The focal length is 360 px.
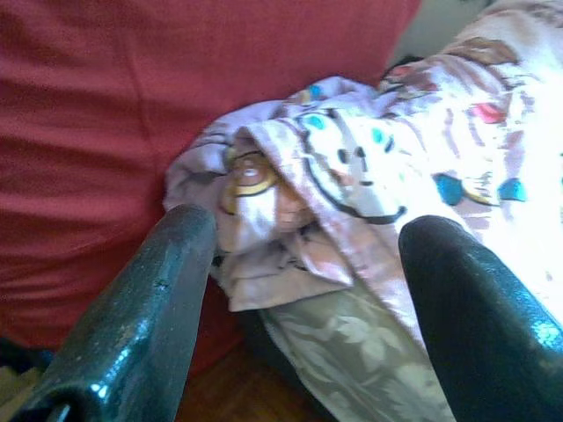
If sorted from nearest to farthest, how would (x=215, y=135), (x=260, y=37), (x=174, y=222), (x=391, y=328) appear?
(x=174, y=222), (x=391, y=328), (x=260, y=37), (x=215, y=135)

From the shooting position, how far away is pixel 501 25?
1.014 m

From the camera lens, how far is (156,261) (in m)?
0.069

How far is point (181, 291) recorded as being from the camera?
0.070 metres

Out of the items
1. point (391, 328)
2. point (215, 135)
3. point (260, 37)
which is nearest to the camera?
point (391, 328)

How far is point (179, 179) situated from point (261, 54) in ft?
0.747

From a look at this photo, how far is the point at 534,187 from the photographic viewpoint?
53.4 cm

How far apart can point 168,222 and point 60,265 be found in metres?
0.496

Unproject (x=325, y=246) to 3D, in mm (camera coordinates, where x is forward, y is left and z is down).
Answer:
(481, -57, 49)

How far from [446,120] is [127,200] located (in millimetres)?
551

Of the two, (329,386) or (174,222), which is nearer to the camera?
(174,222)

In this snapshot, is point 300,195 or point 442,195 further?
point 442,195

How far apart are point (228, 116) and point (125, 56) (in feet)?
0.742

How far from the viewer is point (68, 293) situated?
1.742 ft

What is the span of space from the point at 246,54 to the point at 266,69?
0.221 feet

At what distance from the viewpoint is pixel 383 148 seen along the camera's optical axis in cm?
54.0

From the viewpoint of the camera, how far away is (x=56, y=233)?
0.453 m

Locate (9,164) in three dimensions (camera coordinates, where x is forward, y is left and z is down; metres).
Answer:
(0.356, 0.275, -0.046)

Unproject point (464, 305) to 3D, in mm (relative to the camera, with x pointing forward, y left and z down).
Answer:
(70, -36, 19)

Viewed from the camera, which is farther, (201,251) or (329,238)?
(329,238)

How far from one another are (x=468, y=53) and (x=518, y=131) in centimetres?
42.0

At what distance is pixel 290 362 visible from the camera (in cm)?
62.5

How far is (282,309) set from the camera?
52.9 centimetres
